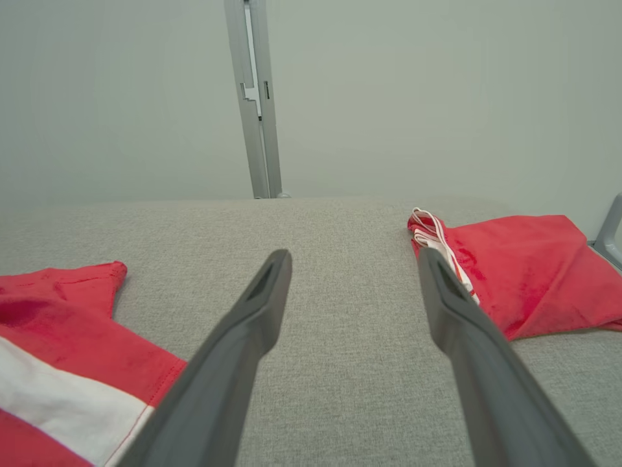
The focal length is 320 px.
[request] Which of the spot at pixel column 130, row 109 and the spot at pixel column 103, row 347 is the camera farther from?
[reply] the spot at pixel column 130, row 109
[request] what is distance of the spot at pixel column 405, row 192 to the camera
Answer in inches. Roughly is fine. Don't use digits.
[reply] thirty-two inches
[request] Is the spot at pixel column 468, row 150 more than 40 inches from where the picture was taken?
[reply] no
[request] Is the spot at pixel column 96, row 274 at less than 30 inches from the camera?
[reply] yes
